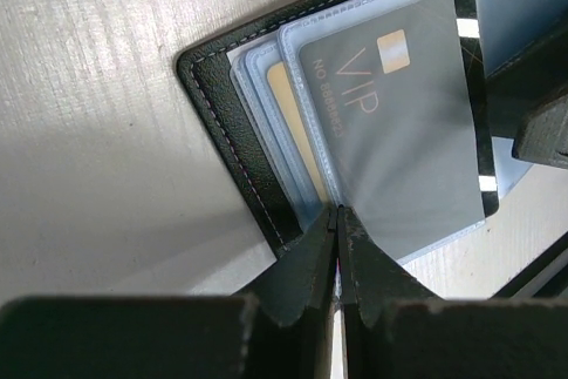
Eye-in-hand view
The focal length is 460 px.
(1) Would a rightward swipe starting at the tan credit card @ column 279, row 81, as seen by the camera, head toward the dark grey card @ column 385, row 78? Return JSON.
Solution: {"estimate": "yes"}
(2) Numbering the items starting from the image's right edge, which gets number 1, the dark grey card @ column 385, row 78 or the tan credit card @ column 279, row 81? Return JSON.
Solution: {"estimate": "the dark grey card"}
